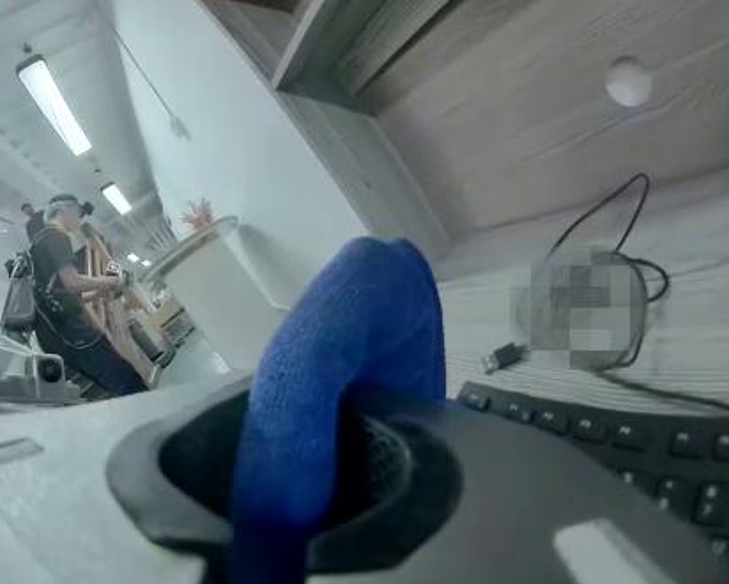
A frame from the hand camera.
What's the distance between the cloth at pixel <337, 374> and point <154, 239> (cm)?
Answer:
It's about 529.2 cm.
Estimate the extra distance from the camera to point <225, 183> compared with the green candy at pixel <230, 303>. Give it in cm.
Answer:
I can't spot any green candy.
